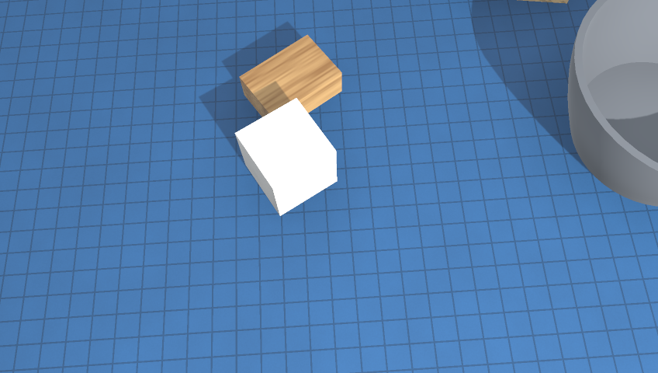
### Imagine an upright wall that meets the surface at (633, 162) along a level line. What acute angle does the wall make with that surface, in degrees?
7

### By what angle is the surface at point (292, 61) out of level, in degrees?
0

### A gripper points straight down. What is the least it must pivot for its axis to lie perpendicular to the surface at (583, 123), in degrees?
76

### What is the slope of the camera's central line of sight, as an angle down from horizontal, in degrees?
66

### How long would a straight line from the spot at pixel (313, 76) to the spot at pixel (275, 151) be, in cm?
6

